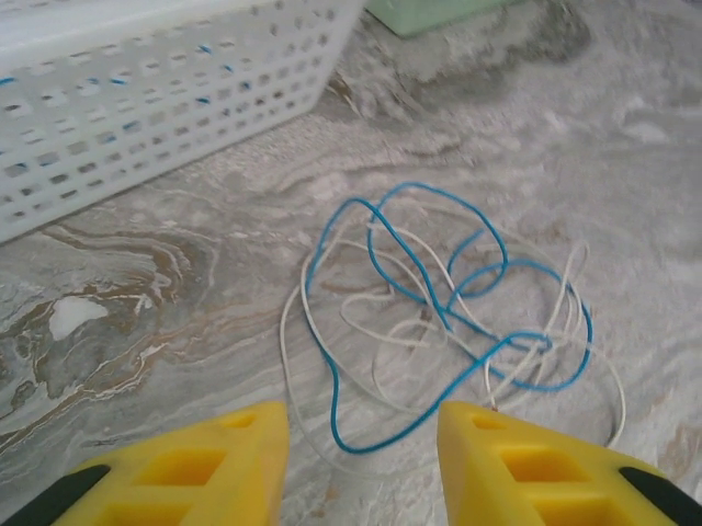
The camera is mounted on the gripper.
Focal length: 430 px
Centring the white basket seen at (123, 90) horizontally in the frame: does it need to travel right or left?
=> right
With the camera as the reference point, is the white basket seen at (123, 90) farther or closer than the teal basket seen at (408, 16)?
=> closer
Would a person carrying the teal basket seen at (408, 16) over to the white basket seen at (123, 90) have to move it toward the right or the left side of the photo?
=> left
